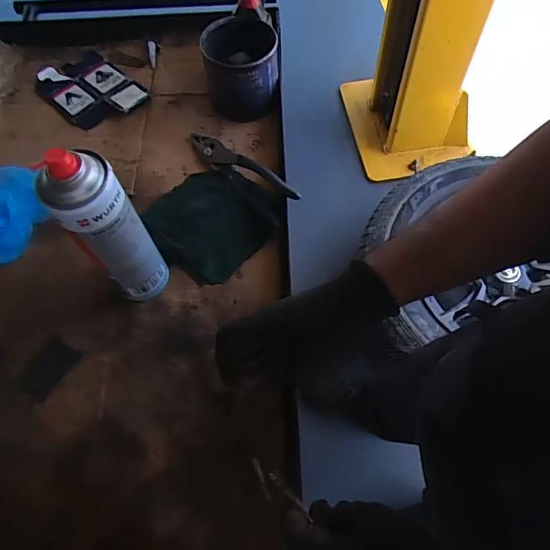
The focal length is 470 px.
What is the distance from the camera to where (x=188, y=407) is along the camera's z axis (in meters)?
0.503

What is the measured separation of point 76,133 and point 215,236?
28.5cm

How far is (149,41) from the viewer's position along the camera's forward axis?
29.20 inches

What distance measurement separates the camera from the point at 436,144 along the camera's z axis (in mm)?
1629

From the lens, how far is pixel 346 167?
1.633 metres

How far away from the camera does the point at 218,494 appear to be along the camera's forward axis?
1.518ft

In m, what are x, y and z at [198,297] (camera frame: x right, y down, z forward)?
(-0.091, 0.027, 0.561)

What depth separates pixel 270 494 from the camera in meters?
0.453

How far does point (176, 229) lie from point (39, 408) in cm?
25.2

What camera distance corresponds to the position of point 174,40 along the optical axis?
2.545 ft

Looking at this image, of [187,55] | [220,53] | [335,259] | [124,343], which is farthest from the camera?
[335,259]

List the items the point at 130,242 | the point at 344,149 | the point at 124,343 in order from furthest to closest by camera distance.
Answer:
1. the point at 344,149
2. the point at 124,343
3. the point at 130,242

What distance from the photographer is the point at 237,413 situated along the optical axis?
1.627 feet

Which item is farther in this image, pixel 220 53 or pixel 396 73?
pixel 396 73

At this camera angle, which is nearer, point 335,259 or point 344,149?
point 335,259

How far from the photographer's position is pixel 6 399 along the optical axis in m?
0.519

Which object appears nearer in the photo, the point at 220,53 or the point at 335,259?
the point at 220,53

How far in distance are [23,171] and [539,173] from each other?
599 millimetres

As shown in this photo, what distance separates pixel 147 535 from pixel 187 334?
20.2 cm

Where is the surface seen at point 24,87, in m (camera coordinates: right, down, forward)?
(-0.386, -0.288, 0.733)

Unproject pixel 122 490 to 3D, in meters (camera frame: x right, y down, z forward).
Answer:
(-0.150, 0.213, 0.470)

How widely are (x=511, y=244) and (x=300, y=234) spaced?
1126 millimetres

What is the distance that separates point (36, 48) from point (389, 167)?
1.198 m
